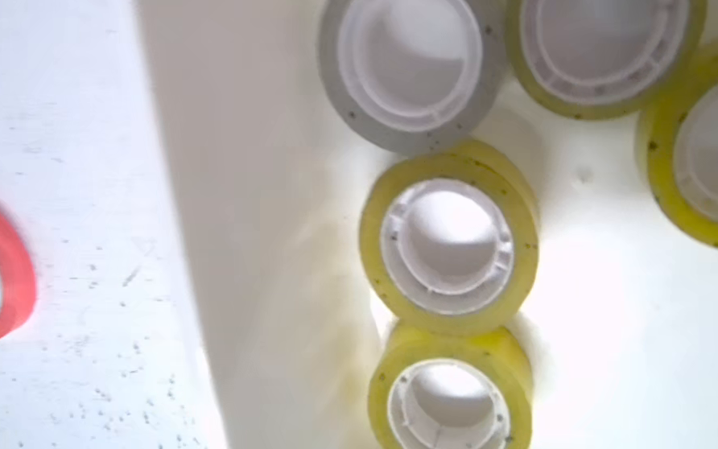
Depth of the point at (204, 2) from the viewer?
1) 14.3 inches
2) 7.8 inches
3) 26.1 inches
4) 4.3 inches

4

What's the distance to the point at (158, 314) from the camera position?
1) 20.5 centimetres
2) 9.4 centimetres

1

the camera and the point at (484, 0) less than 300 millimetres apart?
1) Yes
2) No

1

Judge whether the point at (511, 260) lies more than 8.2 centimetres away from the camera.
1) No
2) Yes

2

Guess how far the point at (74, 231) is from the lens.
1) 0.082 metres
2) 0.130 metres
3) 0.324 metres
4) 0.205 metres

4

